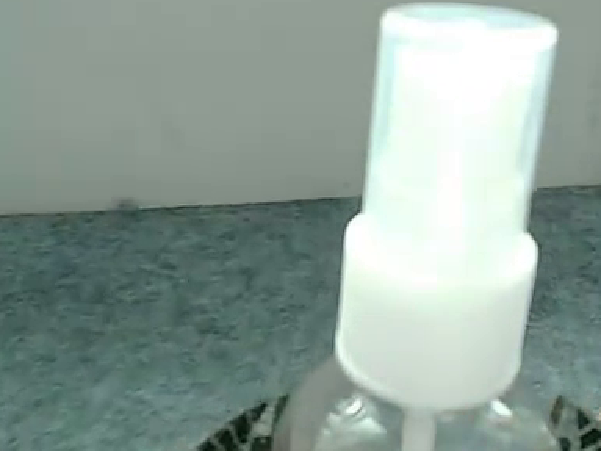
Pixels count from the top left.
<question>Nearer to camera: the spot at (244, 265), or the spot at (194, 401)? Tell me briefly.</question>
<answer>The spot at (194, 401) sits closer.</answer>
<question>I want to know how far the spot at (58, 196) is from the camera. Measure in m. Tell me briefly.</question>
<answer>0.338 m or so.</answer>
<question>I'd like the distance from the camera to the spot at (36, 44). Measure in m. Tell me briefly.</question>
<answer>Around 0.298 m.</answer>
